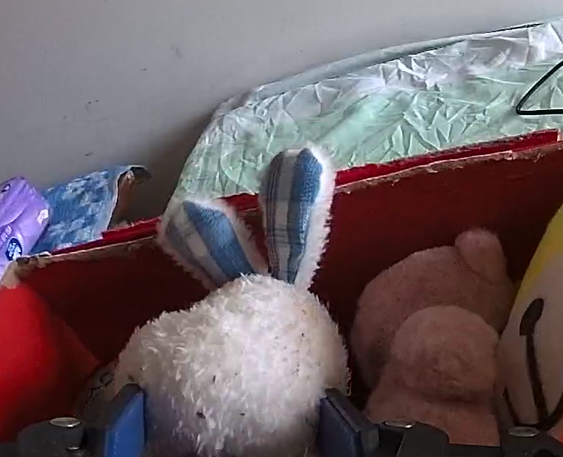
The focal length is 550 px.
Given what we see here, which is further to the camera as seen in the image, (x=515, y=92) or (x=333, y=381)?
(x=515, y=92)

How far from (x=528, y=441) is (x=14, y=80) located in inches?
29.13

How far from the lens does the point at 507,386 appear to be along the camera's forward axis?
0.138 metres

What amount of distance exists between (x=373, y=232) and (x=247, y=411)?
99mm

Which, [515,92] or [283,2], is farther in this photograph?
[283,2]

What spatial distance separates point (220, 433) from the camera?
12.6cm

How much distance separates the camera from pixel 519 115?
1.391 ft

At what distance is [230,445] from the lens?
0.416 feet

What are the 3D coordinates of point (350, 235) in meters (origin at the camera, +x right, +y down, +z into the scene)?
(0.026, 0.003, 0.209)

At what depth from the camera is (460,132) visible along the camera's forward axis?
1.431ft

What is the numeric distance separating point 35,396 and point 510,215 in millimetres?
220

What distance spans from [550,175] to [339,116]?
1.136 ft

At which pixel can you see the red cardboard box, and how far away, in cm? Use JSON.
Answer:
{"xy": [443, 179], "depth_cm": 19.1}

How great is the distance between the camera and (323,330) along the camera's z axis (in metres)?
0.149

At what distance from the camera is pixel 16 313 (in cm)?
23.6

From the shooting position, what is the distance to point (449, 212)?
0.647ft

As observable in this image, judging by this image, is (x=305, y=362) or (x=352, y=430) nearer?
(x=352, y=430)

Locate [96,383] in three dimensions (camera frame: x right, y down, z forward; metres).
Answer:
(-0.094, 0.079, 0.268)
